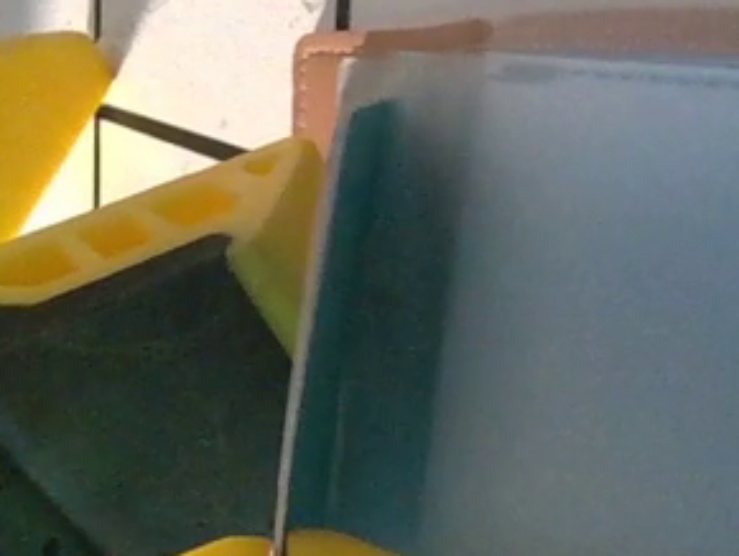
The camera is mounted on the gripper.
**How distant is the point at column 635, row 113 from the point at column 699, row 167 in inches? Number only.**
0.4

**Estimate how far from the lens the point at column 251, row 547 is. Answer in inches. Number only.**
3.4

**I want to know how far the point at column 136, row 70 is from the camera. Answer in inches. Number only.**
8.5

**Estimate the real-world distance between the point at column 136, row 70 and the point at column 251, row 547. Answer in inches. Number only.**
6.0

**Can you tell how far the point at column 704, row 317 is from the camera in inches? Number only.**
3.7

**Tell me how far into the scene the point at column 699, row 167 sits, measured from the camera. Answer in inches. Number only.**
3.8

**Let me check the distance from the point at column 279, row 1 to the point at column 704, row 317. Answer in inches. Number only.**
4.0

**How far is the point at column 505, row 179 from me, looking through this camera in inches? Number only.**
4.5

